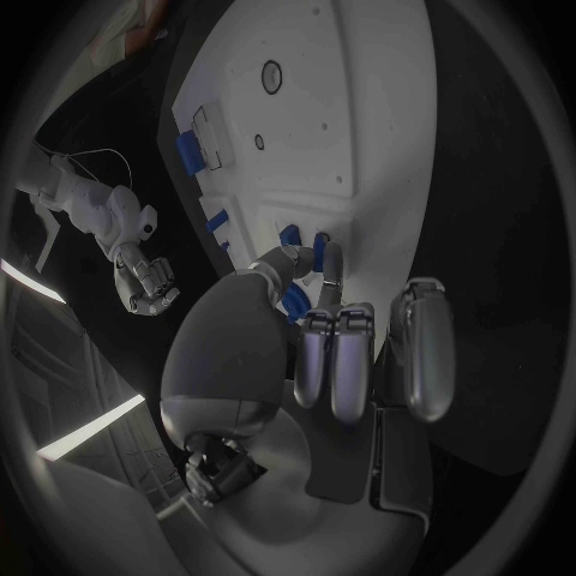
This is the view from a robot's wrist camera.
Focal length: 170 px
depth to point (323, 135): 0.090 m
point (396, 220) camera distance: 0.098 m
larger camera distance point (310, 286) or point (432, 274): Point (310, 286)
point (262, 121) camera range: 0.111 m
